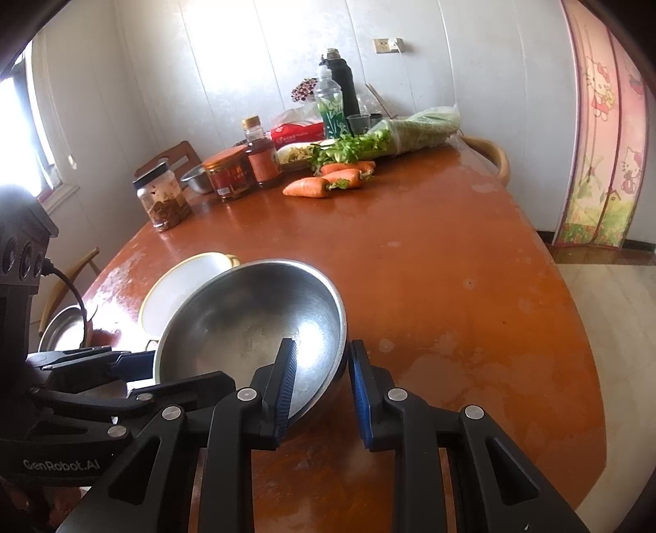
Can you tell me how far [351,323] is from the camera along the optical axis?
208 mm

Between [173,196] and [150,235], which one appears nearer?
[173,196]

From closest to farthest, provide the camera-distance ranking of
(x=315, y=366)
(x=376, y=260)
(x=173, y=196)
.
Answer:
(x=315, y=366), (x=376, y=260), (x=173, y=196)

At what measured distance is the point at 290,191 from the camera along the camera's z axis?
0.408 metres

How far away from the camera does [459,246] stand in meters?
0.246

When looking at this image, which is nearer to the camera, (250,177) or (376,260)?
(376,260)

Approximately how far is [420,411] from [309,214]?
1.072 ft

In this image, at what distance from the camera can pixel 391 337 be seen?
18.9 cm

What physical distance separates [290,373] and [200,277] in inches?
7.90

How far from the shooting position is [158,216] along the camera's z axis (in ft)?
1.494

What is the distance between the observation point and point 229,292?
0.171 m

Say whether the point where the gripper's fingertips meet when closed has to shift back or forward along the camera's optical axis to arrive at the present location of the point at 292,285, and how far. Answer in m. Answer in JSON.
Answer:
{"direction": "forward", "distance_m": 0.036}

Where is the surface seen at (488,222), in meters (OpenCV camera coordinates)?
(0.210, -0.074, 0.266)

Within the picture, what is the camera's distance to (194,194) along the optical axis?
0.615 m

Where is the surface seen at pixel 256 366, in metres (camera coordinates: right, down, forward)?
(-0.044, 0.057, 0.156)

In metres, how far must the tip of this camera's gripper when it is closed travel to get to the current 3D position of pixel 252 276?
0.077

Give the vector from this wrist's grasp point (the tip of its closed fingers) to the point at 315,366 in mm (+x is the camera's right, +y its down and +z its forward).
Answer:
(-6, 14, 13)

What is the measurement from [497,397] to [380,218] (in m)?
0.248

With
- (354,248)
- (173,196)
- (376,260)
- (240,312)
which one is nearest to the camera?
(240,312)

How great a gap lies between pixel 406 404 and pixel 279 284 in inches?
4.68

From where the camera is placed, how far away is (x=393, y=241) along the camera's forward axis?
0.275 meters

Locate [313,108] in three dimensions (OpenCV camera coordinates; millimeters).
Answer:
(-28, -489, 603)

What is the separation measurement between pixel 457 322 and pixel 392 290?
2.62 inches

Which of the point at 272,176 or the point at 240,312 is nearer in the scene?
the point at 240,312

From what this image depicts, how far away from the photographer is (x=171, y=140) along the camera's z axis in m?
1.145

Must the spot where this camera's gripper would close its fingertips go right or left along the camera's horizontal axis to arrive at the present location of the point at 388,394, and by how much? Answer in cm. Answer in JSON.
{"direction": "right", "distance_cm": 2.1}

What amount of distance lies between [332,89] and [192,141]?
1.071 m
